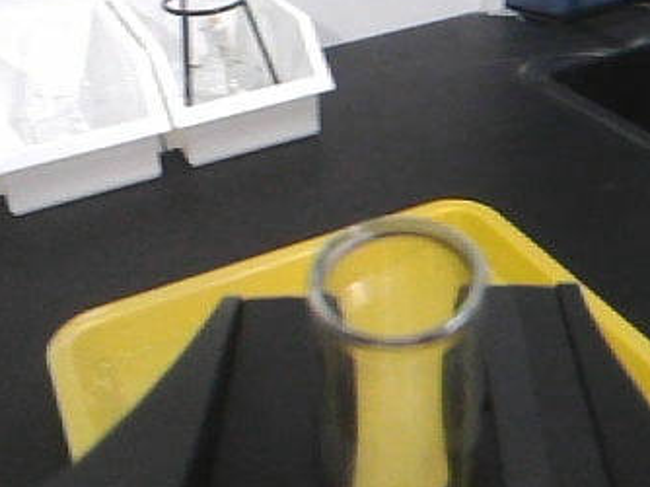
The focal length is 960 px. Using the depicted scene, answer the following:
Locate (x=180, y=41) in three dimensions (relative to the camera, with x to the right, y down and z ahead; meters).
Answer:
(-0.142, -0.196, 0.933)

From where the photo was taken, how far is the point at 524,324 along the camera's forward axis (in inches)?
4.37

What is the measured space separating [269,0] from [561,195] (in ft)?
1.228

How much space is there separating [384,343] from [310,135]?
85.7 centimetres

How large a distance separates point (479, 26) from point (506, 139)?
1.009 feet

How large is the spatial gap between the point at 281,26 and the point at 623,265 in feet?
1.417

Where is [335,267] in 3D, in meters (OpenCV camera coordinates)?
(0.001, 0.003, 0.106)

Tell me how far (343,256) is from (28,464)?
0.546 metres

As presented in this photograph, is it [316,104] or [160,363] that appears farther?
[316,104]

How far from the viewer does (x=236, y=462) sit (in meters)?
0.097

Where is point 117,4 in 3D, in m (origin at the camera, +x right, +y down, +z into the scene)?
(-0.217, -0.250, 1.003)

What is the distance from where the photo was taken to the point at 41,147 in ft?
2.737

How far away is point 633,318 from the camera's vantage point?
66.4 cm

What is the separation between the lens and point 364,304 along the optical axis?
0.343ft

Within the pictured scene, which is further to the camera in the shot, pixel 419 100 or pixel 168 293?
pixel 419 100

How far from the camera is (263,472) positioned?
95 millimetres

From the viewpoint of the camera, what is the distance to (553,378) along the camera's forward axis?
10.2 cm

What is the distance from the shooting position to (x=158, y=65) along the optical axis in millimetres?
871

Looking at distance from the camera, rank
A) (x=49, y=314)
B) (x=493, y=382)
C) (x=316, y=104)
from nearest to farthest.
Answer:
1. (x=493, y=382)
2. (x=49, y=314)
3. (x=316, y=104)

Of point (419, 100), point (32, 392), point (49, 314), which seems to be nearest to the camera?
point (32, 392)

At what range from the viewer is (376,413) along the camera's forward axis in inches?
3.97

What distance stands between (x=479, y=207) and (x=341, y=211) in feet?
0.427
